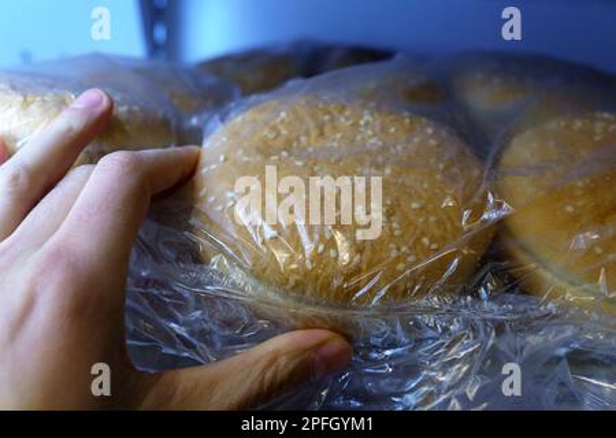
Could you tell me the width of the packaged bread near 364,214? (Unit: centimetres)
10.5 centimeters or so.
